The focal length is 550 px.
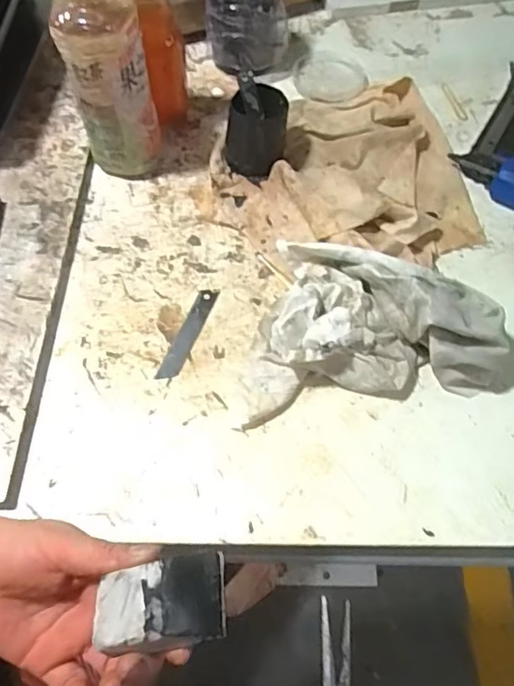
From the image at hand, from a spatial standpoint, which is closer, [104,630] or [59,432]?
[104,630]

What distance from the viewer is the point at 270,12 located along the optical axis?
1.944 feet

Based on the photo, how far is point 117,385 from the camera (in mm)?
456

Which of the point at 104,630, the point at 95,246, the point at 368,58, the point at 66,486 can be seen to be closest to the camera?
the point at 104,630

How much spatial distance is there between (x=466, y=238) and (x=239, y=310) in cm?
24.1

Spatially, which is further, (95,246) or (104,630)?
(95,246)

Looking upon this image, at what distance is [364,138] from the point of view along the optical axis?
1.906ft

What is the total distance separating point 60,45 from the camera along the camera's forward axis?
448 millimetres

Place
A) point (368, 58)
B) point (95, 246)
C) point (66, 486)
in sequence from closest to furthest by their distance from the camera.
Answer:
point (66, 486) < point (95, 246) < point (368, 58)

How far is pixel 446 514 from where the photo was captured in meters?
0.41

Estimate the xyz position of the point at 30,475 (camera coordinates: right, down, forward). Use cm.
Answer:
(-16.9, 9.9, 41.2)

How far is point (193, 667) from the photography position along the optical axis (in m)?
1.07

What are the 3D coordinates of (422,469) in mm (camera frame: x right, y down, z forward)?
(130, 99, 432)

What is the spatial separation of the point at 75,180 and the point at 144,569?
402mm

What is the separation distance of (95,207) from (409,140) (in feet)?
1.10

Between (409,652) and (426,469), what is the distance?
0.86 metres

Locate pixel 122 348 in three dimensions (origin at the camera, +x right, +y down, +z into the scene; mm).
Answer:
(-115, 5, 472)

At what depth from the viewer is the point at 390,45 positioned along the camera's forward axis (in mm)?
699

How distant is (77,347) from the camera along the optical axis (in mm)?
471

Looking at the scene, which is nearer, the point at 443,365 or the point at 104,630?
the point at 104,630

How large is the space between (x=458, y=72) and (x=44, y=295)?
1.839ft

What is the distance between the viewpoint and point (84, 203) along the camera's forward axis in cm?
54.9

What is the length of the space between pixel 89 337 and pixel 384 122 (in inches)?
14.84
